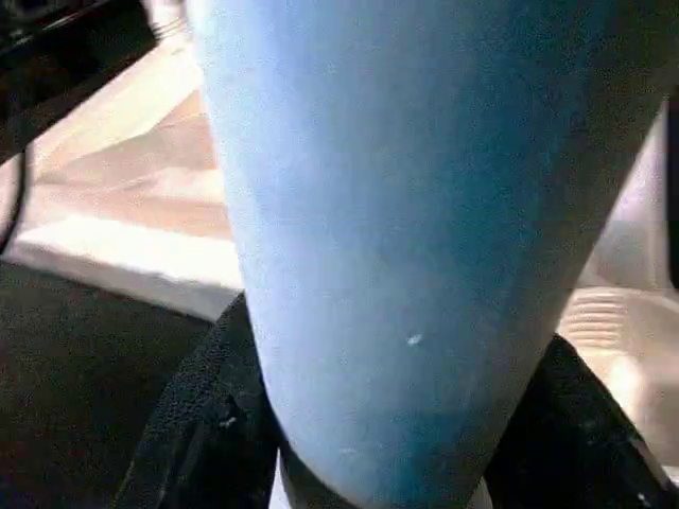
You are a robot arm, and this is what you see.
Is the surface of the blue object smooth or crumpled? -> Smooth
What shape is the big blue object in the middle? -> It is a rounded, tapered shape that gets narrower toward the bottom of the photo.
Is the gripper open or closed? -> Open, with its fingers apart
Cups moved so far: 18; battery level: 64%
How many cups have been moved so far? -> So far, 18 cups have been moved.
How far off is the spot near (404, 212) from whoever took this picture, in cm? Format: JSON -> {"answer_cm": 4.2}
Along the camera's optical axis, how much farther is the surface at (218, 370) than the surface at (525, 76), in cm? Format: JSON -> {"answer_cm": 3.5}
